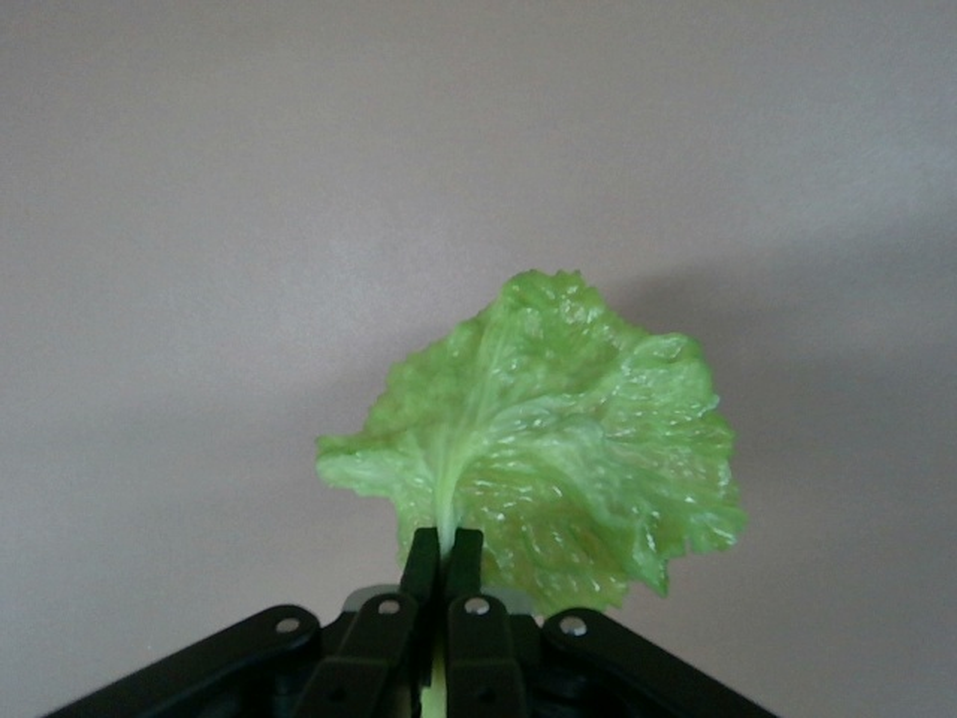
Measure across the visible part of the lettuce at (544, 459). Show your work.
Real size ≈ 9.0 cm
Edges: (451, 332), (633, 580)
Size in the image = √((633 - 451)² + (580 - 332)²) = 308 px
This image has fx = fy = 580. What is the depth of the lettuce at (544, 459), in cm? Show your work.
Depth = focal length × real size / size in the image = 580 × 9.0 / 308 = 16.9 cm
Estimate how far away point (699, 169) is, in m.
0.313
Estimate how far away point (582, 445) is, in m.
0.160
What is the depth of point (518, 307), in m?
0.177
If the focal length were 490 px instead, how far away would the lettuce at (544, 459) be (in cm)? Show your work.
Depth = focal length × real size / size in the image = 490 × 9.0 / 308 = 14.3 cm
